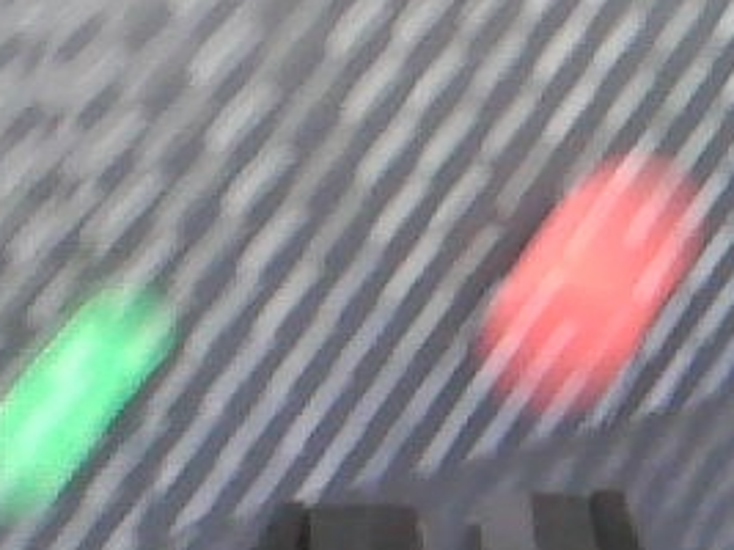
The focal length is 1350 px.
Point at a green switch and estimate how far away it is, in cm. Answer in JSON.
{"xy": [81, 380], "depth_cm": 33.4}
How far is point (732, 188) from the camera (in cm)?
36.1
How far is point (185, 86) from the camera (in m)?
0.320
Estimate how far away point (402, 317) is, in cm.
34.9
